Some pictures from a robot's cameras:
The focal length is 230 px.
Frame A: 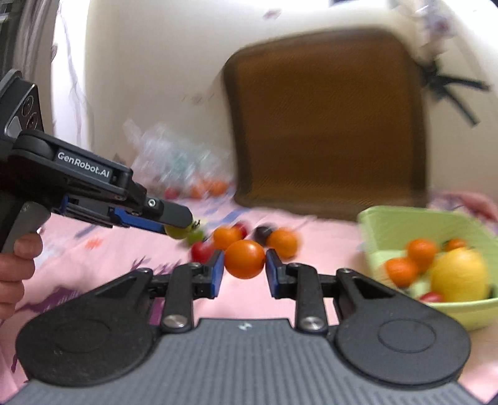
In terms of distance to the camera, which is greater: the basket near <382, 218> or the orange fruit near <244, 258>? The basket
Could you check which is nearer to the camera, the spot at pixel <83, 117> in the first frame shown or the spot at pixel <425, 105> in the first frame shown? The spot at pixel <425, 105> in the first frame shown
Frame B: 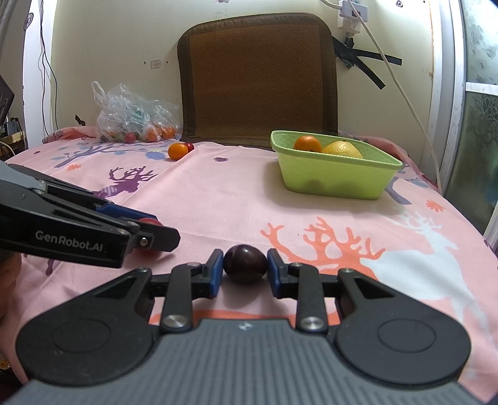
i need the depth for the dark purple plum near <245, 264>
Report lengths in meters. 0.126 meters
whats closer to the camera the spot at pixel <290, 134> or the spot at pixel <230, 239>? The spot at pixel <230, 239>
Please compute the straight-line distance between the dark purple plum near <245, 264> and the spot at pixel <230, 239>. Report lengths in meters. 0.063 meters
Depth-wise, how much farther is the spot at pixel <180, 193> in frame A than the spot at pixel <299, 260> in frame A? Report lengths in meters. 0.228 meters
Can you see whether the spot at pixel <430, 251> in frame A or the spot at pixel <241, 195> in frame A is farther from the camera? The spot at pixel <241, 195> in frame A
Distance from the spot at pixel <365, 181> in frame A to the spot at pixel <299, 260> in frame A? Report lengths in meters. 0.217 meters
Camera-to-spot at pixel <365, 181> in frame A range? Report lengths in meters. 0.367 meters
